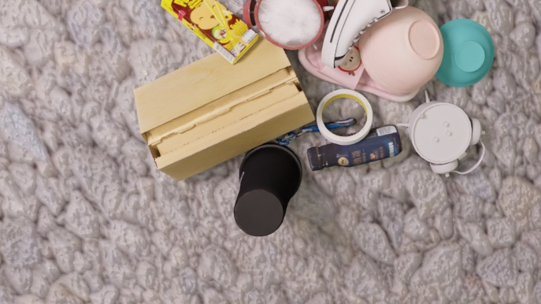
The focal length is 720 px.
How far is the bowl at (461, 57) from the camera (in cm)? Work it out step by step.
Edge pixels: (465, 18), (465, 87)
Physical size parallel to the image plane ≈ 11.9 cm
Size in pixels = 87 - 18 = 69 px
Distance = focal length × physical size / size in pixels = 720 × 11.9 / 69 = 124.2 cm
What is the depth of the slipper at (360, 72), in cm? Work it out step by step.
Edge pixels: (299, 51), (407, 101)
Physical size parallel to the image plane ≈ 19.9 cm
Size in pixels = √((407 - 299)² + (101 - 51)²) = 119 px
Distance = focal length × physical size / size in pixels = 720 × 19.9 / 119 = 120.4 cm
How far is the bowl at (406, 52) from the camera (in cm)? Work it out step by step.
Edge pixels: (407, 5), (408, 98)
Physical size parallel to the image plane ≈ 15.1 cm
Size in pixels = √((408 - 407)² + (98 - 5)²) = 93 px
Distance = focal length × physical size / size in pixels = 720 × 15.1 / 93 = 116.9 cm
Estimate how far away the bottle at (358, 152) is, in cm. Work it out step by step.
Edge pixels: (307, 161), (401, 138)
Physical size parallel to the image plane ≈ 16.3 cm
Size in pixels = √((401 - 307)² + (161 - 138)²) = 97 px
Distance = focal length × physical size / size in pixels = 720 × 16.3 / 97 = 121.0 cm
